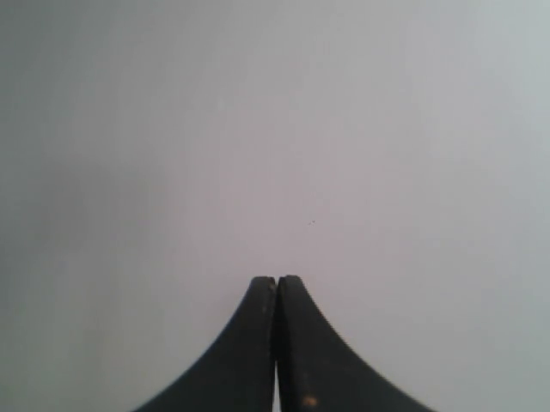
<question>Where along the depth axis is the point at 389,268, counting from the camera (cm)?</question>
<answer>about 67.4 cm</answer>
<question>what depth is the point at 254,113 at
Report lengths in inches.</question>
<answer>about 28.0 in</answer>
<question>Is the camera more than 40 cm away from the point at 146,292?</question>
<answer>yes</answer>
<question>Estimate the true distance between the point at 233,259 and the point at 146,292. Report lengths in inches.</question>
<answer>about 6.5 in</answer>
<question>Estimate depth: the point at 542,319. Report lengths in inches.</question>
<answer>about 24.7 in</answer>
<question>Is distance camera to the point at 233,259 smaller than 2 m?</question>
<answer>yes</answer>
